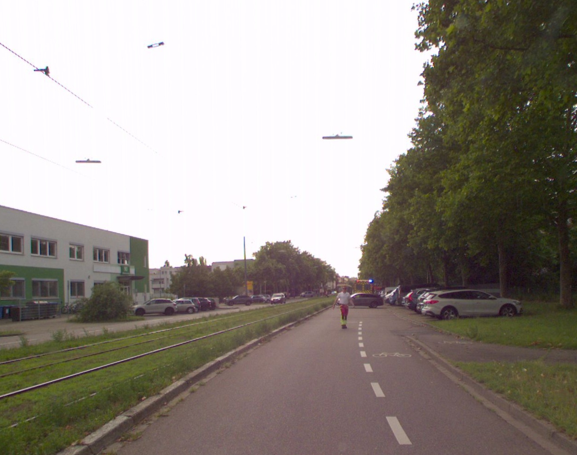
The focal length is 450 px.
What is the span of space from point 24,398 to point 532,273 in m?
48.9

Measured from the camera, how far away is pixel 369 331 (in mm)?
16540

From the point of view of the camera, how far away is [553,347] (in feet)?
32.9

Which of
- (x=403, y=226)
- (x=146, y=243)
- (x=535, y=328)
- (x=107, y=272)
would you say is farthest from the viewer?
(x=146, y=243)

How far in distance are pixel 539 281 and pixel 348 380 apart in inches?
1811

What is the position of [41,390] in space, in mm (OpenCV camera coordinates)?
(-4165, 2728, 7388)

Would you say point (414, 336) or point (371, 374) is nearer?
point (371, 374)

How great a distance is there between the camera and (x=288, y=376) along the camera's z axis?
7.66 metres

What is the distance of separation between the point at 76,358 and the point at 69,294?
37858 millimetres

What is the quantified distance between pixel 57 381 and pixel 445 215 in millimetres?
16899

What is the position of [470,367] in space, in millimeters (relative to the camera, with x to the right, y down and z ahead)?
(3053, 2319, 7311)

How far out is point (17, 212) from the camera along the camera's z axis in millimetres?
39605

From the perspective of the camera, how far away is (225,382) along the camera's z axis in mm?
7298

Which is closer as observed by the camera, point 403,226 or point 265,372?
point 265,372

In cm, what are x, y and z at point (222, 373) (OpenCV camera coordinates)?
(-122, 269, 811)

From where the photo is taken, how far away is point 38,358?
1163cm

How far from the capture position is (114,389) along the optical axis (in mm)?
6721

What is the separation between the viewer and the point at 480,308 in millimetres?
20796

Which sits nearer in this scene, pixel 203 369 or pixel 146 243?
pixel 203 369

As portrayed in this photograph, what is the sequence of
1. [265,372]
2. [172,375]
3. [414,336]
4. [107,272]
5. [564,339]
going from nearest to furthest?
1. [172,375]
2. [265,372]
3. [564,339]
4. [414,336]
5. [107,272]

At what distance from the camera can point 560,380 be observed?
6168 millimetres

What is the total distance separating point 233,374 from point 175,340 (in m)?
7.89

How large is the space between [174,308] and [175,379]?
3580cm
